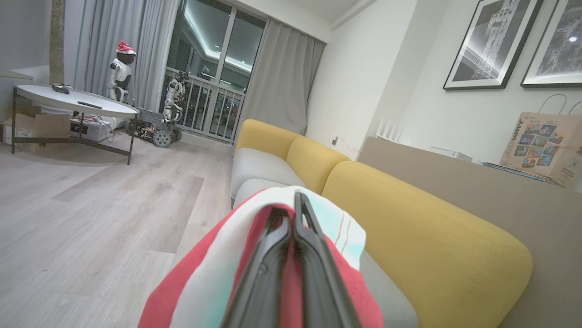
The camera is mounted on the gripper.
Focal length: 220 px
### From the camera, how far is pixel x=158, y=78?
3.16 m.

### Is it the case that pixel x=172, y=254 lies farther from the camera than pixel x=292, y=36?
No.

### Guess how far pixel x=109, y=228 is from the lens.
1.17 m.

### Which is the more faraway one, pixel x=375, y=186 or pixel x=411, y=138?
Pixel x=411, y=138.

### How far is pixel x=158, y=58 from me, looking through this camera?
3.10 m.

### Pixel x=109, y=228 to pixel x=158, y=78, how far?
2.68 m.

